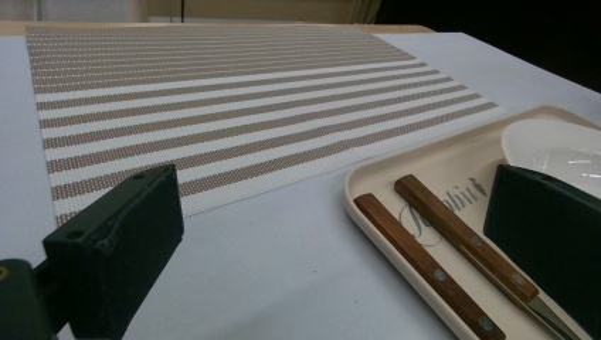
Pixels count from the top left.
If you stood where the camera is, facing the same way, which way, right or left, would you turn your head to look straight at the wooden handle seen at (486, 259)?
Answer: right
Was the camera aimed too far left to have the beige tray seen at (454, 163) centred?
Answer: yes
